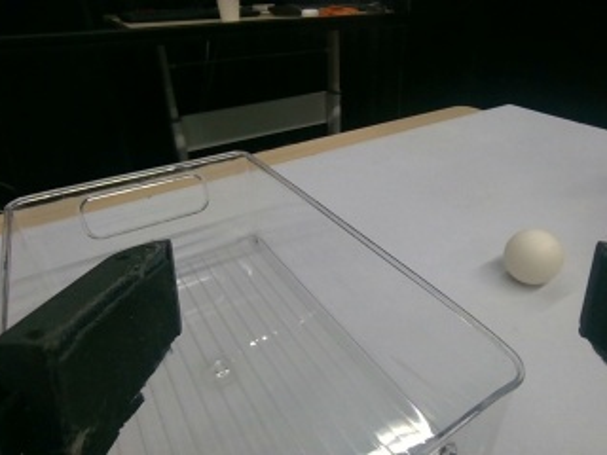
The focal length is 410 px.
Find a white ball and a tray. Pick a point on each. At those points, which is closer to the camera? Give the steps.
White ball: pixel (533, 253), depth ≈ 28.2 cm
Tray: pixel (331, 361), depth ≈ 24.2 cm
Compare the depths: 24.2 < 28.2
Closer to the camera: tray
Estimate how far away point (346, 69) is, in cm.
193.6
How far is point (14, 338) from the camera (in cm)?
5.4
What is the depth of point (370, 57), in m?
1.941
